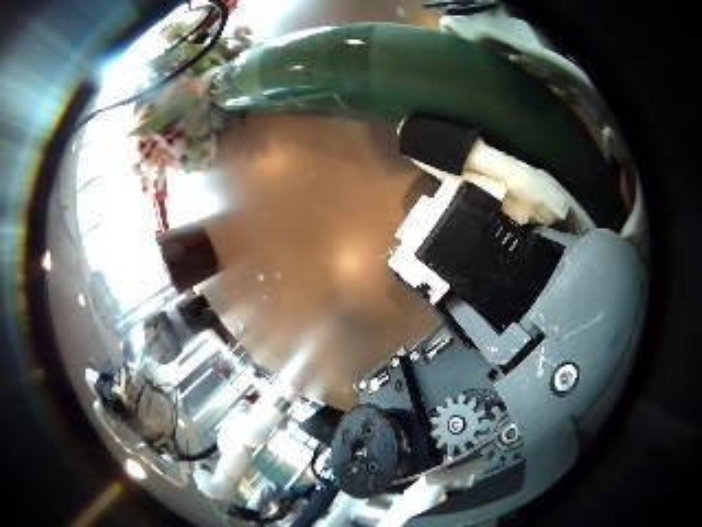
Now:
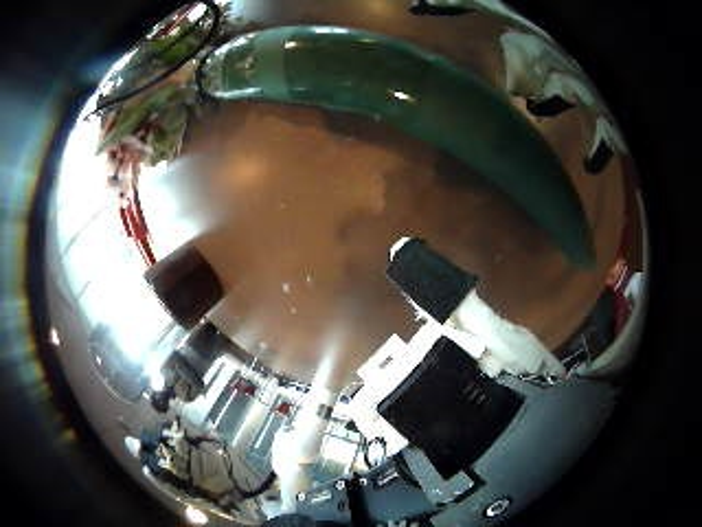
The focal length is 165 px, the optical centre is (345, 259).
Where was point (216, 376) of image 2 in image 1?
[196, 350]
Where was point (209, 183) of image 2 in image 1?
[226, 180]
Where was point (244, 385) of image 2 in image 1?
[221, 365]
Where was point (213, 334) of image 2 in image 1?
[203, 309]
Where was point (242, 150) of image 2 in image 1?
[252, 165]
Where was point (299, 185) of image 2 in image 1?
[283, 202]
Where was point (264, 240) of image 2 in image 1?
[256, 235]
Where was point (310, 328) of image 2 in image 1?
[279, 316]
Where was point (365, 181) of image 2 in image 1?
[323, 209]
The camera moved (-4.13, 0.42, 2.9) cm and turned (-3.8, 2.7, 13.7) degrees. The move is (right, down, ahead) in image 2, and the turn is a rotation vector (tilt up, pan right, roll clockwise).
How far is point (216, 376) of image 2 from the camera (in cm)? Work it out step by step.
Match in image 1: (196, 350)
Lens distortion: too large to triangulate
Estimated depth ~ 321.8 cm
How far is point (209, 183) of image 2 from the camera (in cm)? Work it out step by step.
Match in image 1: (226, 180)
Lens distortion: too large to triangulate
Estimated depth ~ 11.9 cm
